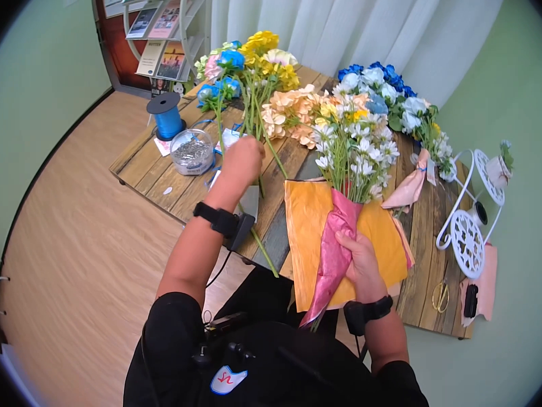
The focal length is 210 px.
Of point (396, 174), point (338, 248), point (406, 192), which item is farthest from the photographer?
point (396, 174)

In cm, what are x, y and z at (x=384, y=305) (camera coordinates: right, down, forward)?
(19.9, 18.2, 29.7)

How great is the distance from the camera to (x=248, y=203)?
0.429 metres

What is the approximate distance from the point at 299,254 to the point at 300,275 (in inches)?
1.62

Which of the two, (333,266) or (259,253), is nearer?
(333,266)

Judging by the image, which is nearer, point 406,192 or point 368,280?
point 368,280

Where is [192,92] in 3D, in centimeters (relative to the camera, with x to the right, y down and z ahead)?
(-26.0, -36.0, 57.8)

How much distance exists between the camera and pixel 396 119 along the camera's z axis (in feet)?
2.012

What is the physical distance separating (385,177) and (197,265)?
0.499 metres

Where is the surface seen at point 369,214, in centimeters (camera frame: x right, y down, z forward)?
(23.5, 2.6, 45.9)

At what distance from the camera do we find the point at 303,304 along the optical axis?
35.8 cm

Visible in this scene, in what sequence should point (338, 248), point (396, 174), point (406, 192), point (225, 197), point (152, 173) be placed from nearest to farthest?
point (225, 197), point (338, 248), point (152, 173), point (406, 192), point (396, 174)

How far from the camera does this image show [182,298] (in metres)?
0.235

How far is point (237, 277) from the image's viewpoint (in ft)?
3.573

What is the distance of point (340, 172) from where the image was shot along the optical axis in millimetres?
410

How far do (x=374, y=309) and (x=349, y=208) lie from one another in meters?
0.196

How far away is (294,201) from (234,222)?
0.496 ft

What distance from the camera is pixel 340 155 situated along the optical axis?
1.389ft

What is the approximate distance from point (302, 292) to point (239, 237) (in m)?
0.156

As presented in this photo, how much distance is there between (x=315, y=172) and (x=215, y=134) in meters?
0.272

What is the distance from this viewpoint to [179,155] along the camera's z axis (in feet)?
1.414

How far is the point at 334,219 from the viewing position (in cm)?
37.1
